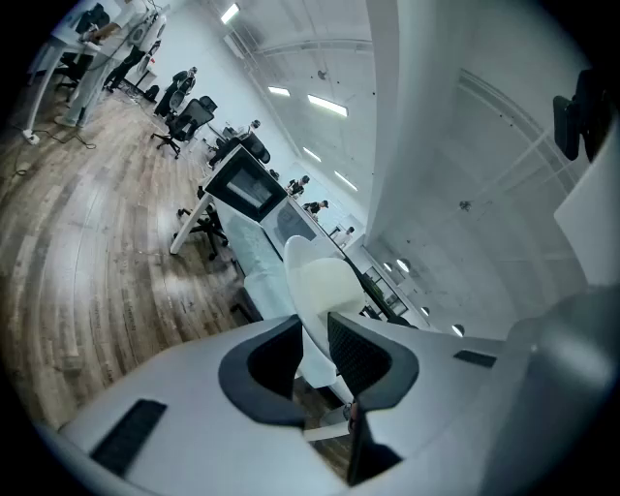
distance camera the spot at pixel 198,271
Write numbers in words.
one hundred four centimetres
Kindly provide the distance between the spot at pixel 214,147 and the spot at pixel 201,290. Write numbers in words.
four hundred fifty-seven centimetres
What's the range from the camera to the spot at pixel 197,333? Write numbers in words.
seventy centimetres
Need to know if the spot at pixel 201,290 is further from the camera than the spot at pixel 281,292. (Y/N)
Y
